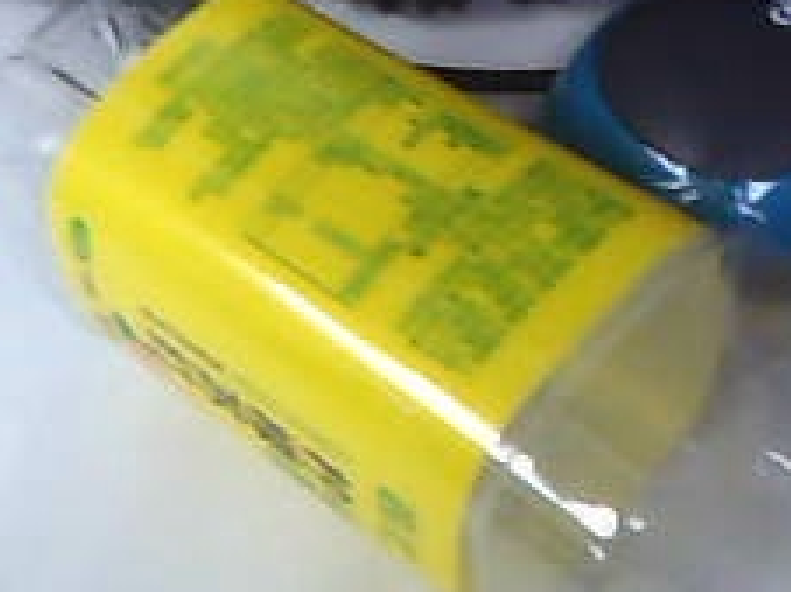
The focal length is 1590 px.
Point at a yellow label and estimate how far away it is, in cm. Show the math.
Location: (355, 257)
Edges: (235, 423), (447, 89)
Apparent span = sqrt((447 - 235)**2 + (423 - 89)**2) = 396 px
Physical span ~ 5.7 cm
Distance from the camera = focal length * physical span / apparent span = 1590 * 5.7 / 396 = 22.9 cm
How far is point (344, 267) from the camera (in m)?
0.21
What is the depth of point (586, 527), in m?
0.20
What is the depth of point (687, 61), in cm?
23.9
